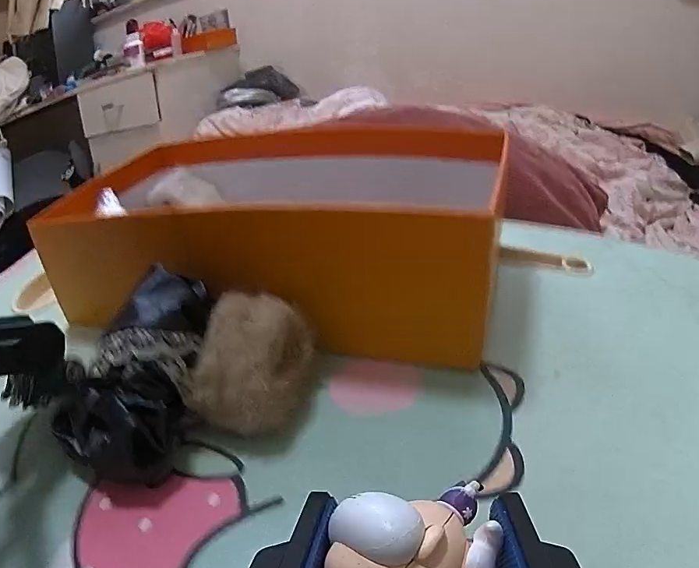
> How far is it from the figurine at (405, 566) over to the counter at (647, 425), in millimetres? Roughly is fine.
~131 mm
> So how far away from us is the counter at (647, 425) in this picture, in millimetres? Roughly is fine.
~156 mm
> Taking depth into account, what's the distance between point (35, 302) and point (61, 117), in millimetres? Roughly is fine.
~1718 mm
> Estimate the distance between the camera and point (179, 44). Report lengths in millimetres. Roughly is fine.
~1436 mm
> Measure how far point (316, 465) and point (293, 358) are from each other. Report lengths in millimetres. Roughly is fine.
~42 mm
